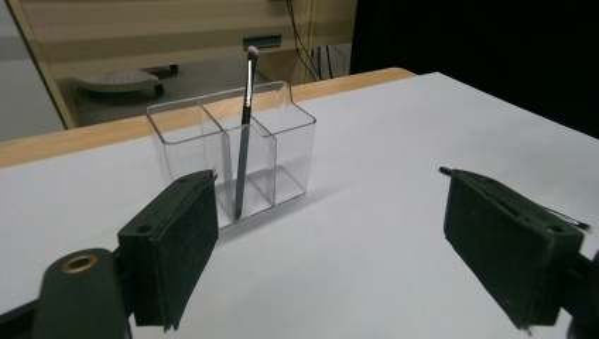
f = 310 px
What's the camera's distance to pixel (34, 199) in inches? Answer: 11.2
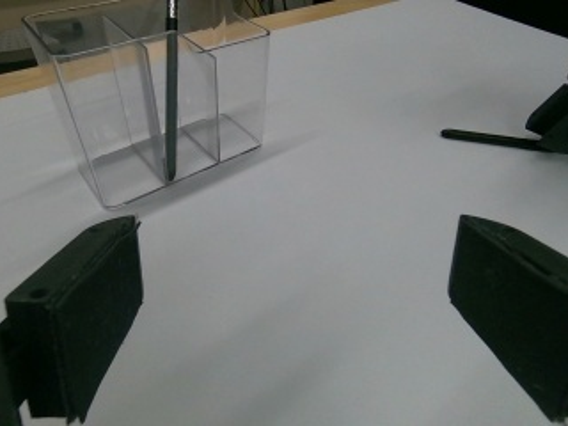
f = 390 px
What's the camera's distance to pixel (338, 281) in inches? Answer: 8.5
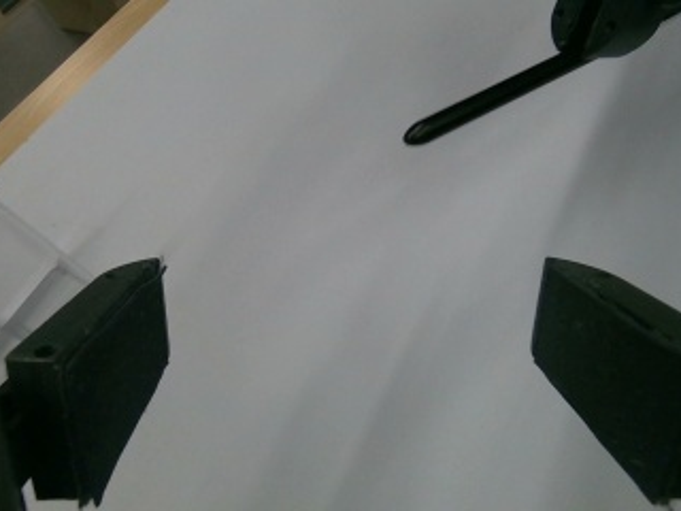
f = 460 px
What's the camera's distance to pixel (482, 256) in inches? Answer: 8.7
